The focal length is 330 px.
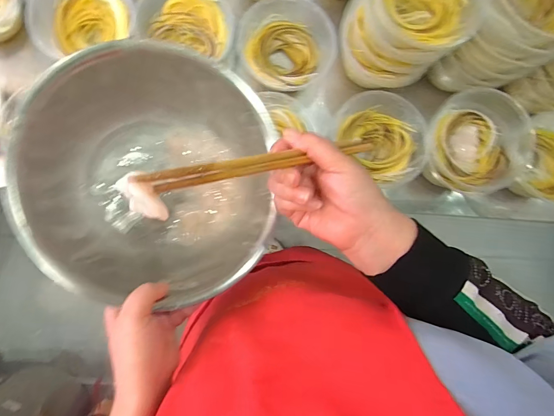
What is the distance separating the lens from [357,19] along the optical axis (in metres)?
0.57

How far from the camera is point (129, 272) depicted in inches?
15.29

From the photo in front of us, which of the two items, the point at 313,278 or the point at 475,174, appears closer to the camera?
the point at 313,278

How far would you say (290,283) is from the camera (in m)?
0.40

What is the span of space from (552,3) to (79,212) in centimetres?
74.2

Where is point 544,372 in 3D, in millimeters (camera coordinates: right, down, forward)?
(207, 128, 278)

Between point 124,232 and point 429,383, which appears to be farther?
point 124,232

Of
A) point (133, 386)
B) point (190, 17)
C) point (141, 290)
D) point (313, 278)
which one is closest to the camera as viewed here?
point (133, 386)

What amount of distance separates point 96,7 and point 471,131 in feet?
2.33

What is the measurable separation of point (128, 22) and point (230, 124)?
30.3 centimetres

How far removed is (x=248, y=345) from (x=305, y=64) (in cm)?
52.5

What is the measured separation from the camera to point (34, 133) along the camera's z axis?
306 millimetres

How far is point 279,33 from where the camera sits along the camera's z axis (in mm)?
627

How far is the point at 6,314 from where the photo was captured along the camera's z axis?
1270 mm

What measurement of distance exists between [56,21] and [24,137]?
0.42m

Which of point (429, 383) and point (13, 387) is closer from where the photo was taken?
point (429, 383)

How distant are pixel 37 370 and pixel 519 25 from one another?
58.81 inches

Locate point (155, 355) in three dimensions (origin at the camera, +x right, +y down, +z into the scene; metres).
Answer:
(-0.116, 0.140, 0.309)

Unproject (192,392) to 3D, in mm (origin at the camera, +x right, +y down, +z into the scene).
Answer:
(-73, 157, 280)

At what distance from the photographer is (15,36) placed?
0.59 m

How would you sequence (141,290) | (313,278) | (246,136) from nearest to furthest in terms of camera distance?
1. (141,290)
2. (313,278)
3. (246,136)

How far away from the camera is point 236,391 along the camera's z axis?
266 mm

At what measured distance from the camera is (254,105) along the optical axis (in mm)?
389
